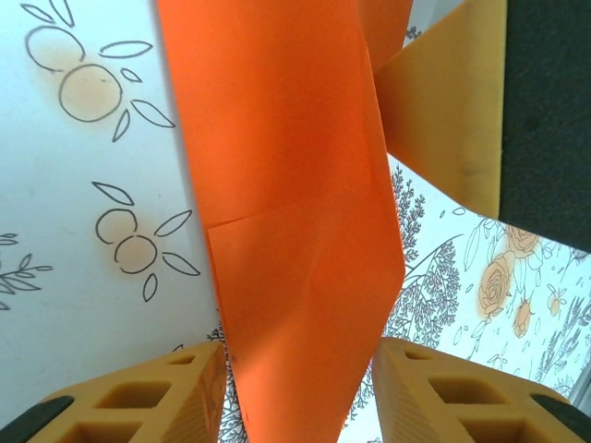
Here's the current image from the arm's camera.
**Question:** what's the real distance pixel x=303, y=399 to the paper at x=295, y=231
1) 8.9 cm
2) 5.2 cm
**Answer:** 2

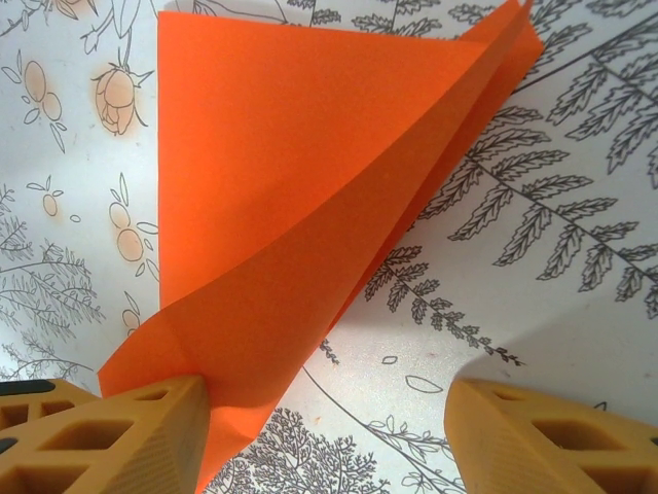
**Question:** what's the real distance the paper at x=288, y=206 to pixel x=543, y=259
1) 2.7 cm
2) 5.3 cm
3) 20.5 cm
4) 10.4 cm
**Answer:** 2

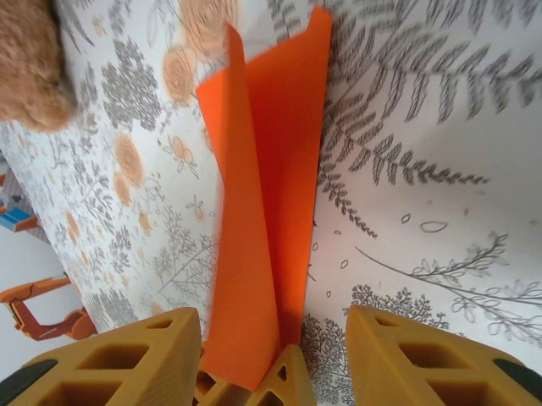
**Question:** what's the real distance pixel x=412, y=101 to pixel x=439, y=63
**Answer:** 1.3 cm

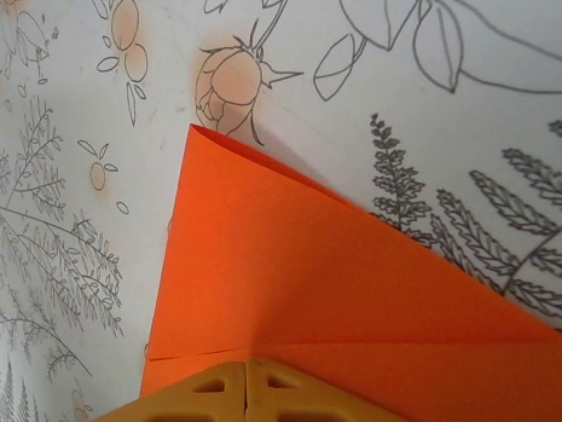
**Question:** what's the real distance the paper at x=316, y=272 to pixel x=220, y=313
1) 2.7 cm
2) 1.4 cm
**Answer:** 1

